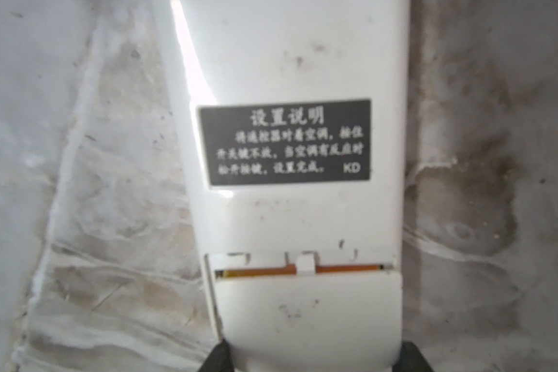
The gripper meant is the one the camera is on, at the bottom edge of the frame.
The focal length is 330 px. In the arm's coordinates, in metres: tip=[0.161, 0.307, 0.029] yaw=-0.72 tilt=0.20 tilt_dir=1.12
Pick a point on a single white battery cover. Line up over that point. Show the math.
Single white battery cover: pixel (310, 309)
Spot straight below the gripper: (310, 361)
Error right in the image ≈ 0.000 m
Error up in the image ≈ 0.020 m
Image right, in the arm's axes = (cos(yaw), sin(yaw)) = (cos(-0.72), sin(-0.72)) = (0.752, -0.659)
Image up, in the arm's axes = (-sin(yaw), cos(yaw)) = (0.659, 0.752)
Move = error right * image right + error up * image up = 0.000 * (0.752, -0.659) + 0.020 * (0.659, 0.752) = (0.013, 0.015) m
Goal = tip + move = (0.161, 0.307) + (0.013, 0.015) = (0.174, 0.322) m
Distance to move = sqrt(0.013^2 + 0.015^2) = 0.01985 m
Lined up before moving (within 0.02 m)? 0.01985 < 0.02, so yes
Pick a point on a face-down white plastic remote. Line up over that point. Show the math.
Face-down white plastic remote: pixel (294, 37)
Spot straight below the gripper: (310, 361)
Error right in the image ≈ -0.003 m
Error up in the image ≈ 0.081 m
Image right, in the arm's axes = (cos(yaw), sin(yaw)) = (cos(-0.72), sin(-0.72)) = (0.752, -0.659)
Image up, in the arm's axes = (-sin(yaw), cos(yaw)) = (0.659, 0.752)
Move = error right * image right + error up * image up = -0.003 * (0.752, -0.659) + 0.081 * (0.659, 0.752) = (0.051, 0.063) m
Goal = tip + move = (0.161, 0.307) + (0.051, 0.063) = (0.212, 0.370) m
Distance to move = sqrt(0.051^2 + 0.063^2) = 0.081 m
Lined up before moving (within 0.02 m)? 0.081 >= 0.02, so no
